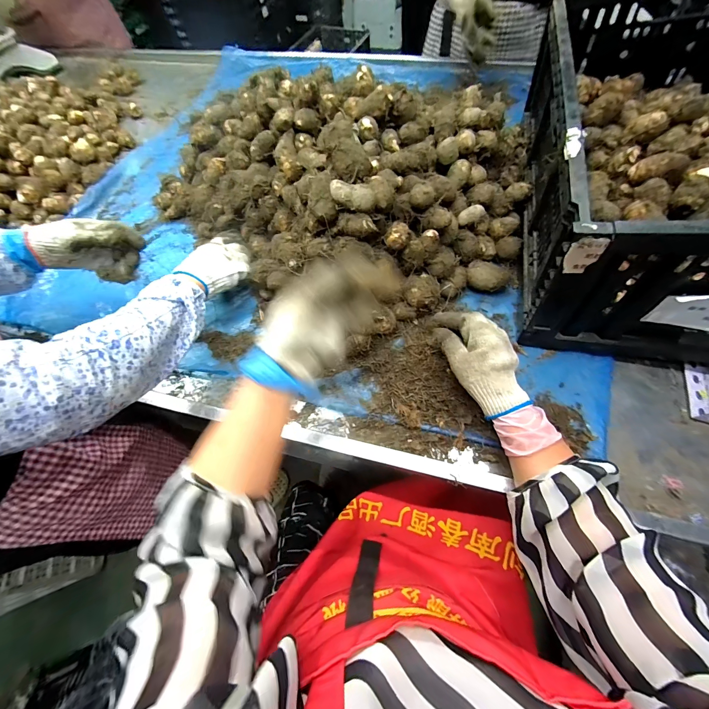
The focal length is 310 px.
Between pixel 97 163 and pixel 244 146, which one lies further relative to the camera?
pixel 97 163

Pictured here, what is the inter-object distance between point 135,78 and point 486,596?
153.8cm

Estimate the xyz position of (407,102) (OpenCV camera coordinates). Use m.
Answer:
(0.082, -0.392, 0.478)

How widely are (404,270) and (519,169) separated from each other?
0.318 meters

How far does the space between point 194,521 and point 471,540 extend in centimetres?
41.2

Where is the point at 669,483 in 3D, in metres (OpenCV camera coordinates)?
(0.396, 0.162, 0.386)

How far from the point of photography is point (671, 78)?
1.854ft

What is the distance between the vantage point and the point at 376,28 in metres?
2.029

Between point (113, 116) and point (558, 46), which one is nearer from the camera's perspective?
point (558, 46)

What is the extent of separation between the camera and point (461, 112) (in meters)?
0.515

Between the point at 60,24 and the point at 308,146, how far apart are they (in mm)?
1192

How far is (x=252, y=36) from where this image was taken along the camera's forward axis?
143.8 cm

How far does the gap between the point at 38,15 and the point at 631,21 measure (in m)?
1.582

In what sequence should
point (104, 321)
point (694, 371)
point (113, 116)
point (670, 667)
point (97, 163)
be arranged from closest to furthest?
point (670, 667), point (104, 321), point (694, 371), point (97, 163), point (113, 116)

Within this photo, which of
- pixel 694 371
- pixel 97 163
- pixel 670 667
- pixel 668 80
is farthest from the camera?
pixel 97 163

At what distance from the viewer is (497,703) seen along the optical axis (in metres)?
0.210

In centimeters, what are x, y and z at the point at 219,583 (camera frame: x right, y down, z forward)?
(-10.5, 17.9, 24.0)

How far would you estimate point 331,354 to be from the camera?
324 mm

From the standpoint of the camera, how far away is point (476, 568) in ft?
1.477

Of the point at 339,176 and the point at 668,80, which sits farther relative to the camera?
the point at 668,80

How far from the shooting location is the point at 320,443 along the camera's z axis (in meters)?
0.426

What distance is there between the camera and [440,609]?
0.393 metres

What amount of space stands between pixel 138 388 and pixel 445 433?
39.4cm
